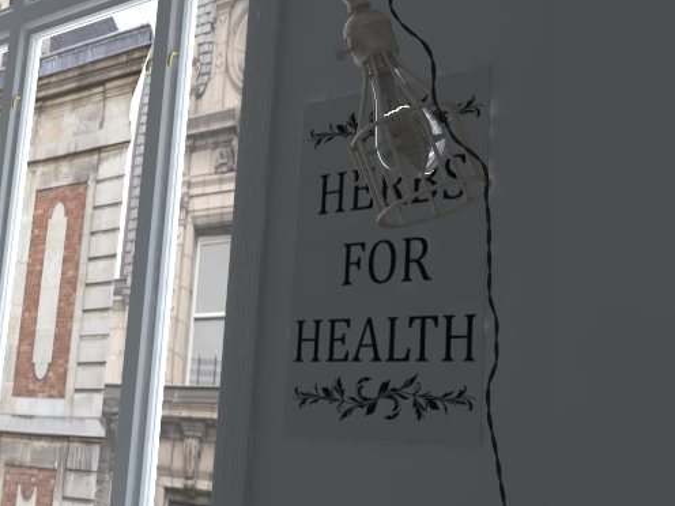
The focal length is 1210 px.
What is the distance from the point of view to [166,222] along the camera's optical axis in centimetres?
239

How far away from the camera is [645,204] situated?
1083 millimetres

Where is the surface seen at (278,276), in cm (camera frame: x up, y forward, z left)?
(-3, 169, 8)

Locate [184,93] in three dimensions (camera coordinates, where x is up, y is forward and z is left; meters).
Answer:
(0.33, 2.45, 0.31)

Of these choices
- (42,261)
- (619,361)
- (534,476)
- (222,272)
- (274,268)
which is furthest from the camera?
(42,261)

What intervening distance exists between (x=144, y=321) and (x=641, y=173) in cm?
144

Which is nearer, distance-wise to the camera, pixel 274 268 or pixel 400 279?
pixel 400 279

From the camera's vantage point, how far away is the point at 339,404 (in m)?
1.58

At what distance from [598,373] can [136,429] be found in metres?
1.42

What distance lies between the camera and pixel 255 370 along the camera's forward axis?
1.68 meters

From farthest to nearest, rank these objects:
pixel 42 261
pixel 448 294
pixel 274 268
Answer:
pixel 42 261, pixel 274 268, pixel 448 294

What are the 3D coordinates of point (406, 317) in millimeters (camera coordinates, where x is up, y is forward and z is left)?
(-79, 1530, -84)

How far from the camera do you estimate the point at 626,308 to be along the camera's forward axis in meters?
1.07

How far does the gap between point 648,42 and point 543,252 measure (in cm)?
36

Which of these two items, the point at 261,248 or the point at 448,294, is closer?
the point at 448,294

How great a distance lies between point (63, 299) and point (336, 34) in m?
1.16

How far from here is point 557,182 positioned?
1099 millimetres

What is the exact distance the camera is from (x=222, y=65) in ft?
7.84

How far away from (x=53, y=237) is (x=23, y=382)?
0.33 meters

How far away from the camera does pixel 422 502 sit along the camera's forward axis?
147 cm

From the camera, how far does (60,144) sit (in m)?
2.72

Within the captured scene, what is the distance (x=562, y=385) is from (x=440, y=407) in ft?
1.38

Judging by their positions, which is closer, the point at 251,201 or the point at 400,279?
the point at 400,279
